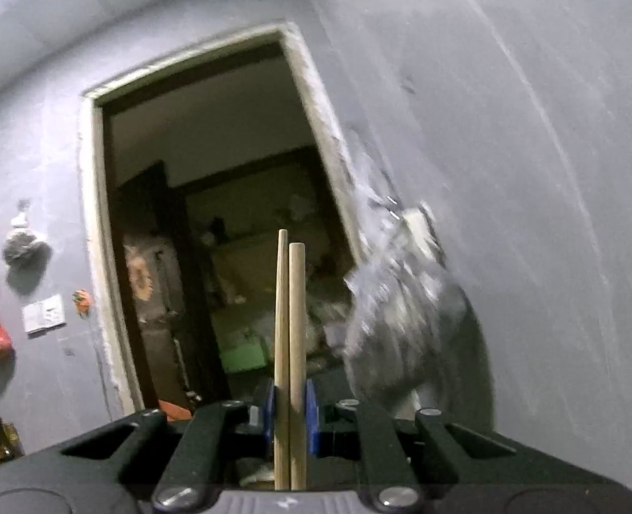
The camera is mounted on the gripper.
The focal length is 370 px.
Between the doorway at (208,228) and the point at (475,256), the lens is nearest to the point at (475,256).
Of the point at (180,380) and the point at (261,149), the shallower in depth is the point at (180,380).
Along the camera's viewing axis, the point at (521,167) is 0.39 meters out.
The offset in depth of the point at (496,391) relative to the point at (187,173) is -1.67 meters.
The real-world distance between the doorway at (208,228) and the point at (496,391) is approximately 2.04 meters.
